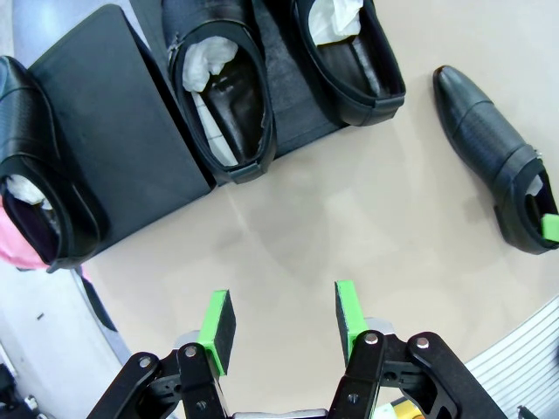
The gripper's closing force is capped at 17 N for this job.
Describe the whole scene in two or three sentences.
Several dark dress shoes are spread around a pale work surface, some of them on or beside flat black panels and stuffed with white paper. One shoe lies apart from the others on the right. A pair of black gripper fingers with bright green tips reaches in from the bottom.
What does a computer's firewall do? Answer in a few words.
Filters network traffic
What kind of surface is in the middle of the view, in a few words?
A plain beige tabletop
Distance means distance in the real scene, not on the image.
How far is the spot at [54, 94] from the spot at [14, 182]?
4.5in.
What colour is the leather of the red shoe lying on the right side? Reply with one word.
Black
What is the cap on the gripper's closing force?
The closing force is capped at 17 N.
